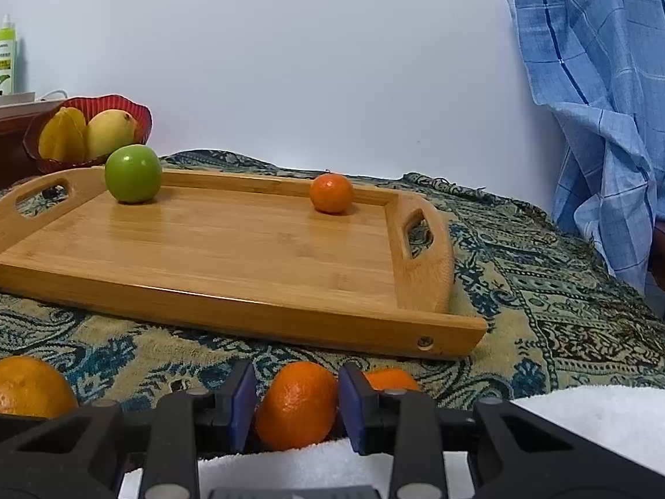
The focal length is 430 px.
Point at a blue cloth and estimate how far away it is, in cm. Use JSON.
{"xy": [649, 101], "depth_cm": 50.3}
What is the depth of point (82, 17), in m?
0.75
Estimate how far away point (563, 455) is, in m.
0.06
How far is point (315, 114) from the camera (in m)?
0.77
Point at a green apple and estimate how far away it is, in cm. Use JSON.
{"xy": [133, 173], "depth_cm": 38.5}
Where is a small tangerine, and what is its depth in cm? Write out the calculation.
Position in the image: (331, 192)
Edges: (309, 189), (353, 198)
Size in the image = sqrt((353 - 309)^2 + (198 - 189)^2) = 45 px
Actual size ≈ 4.2 cm
Distance from the camera = focal length * actual size / size in the image = 430 * 4.2 / 45 = 40.1 cm
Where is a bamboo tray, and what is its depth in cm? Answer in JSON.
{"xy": [214, 269], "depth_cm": 28.7}
